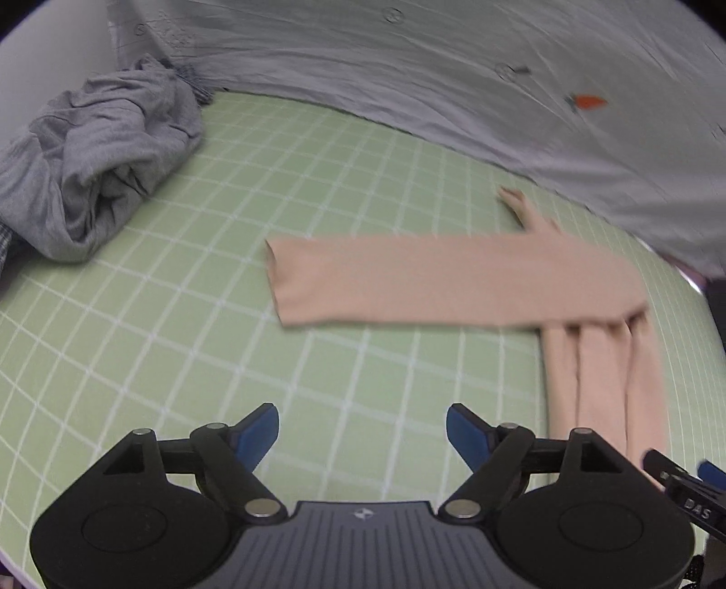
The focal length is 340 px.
Prompt: How far does the green grid mat seen at (191, 317) lie from the point of view of this shot, in inches? Just the number.
Response: 9.3

Prompt: What's the depth to the surface at (295, 313), in inches? Just the number.
Response: 10.0

Prompt: Depth of the surface at (621, 215) from the viewer, in inches? Just the number.
Response: 18.7

Prompt: Which is the closer of the two, the surface at (647, 392) or the surface at (371, 43)?
Response: surface at (647, 392)

